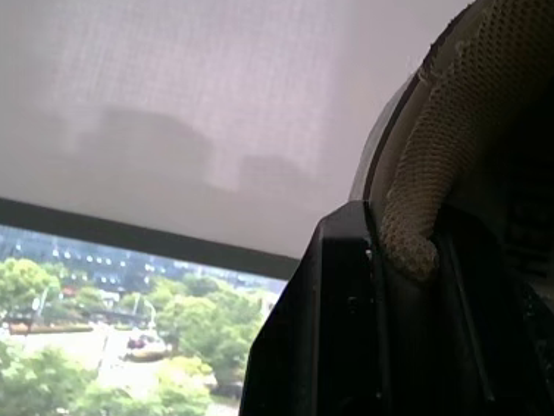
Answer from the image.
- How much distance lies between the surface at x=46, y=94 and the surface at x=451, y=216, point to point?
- 485 mm
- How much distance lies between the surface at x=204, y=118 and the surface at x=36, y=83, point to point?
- 142 mm
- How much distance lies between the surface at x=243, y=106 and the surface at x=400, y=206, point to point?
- 454 mm
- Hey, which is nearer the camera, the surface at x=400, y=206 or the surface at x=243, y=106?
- the surface at x=400, y=206
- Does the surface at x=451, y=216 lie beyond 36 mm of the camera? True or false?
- true
